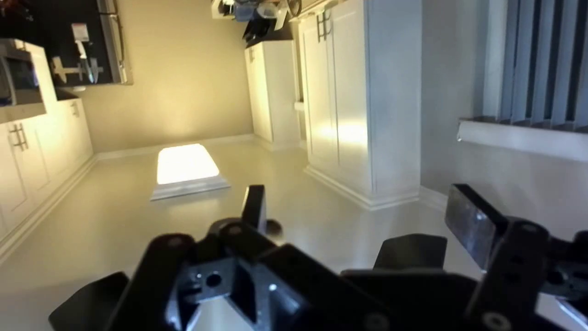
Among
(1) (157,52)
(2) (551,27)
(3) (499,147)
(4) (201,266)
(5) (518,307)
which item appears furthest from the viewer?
(1) (157,52)

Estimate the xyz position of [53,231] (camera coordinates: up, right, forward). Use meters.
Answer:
(-0.358, -1.340, 1.860)

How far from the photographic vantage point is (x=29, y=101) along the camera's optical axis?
2.095 metres

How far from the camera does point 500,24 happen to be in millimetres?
1399

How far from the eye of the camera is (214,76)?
3945 millimetres

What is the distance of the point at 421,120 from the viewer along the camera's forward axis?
78.39 inches

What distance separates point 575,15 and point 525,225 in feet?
4.685

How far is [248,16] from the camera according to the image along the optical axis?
3662 mm

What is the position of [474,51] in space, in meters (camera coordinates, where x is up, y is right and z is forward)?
(0.540, 0.837, 1.585)

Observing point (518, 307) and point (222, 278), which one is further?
point (222, 278)

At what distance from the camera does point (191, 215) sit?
79.41 inches

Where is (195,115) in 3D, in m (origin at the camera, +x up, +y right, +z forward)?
(0.597, -1.177, 3.942)

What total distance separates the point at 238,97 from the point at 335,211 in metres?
2.569

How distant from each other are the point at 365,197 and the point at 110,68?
2.518 metres

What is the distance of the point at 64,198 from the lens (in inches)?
93.91

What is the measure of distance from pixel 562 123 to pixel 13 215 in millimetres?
2521

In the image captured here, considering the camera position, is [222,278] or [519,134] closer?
[222,278]

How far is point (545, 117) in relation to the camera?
1339 mm

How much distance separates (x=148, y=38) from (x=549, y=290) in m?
4.034

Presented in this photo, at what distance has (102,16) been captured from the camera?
9.498 ft

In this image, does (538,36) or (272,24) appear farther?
(272,24)

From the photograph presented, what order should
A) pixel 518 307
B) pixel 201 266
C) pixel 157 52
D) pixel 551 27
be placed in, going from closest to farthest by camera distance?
pixel 518 307 < pixel 201 266 < pixel 551 27 < pixel 157 52

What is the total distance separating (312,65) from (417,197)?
48.87 inches
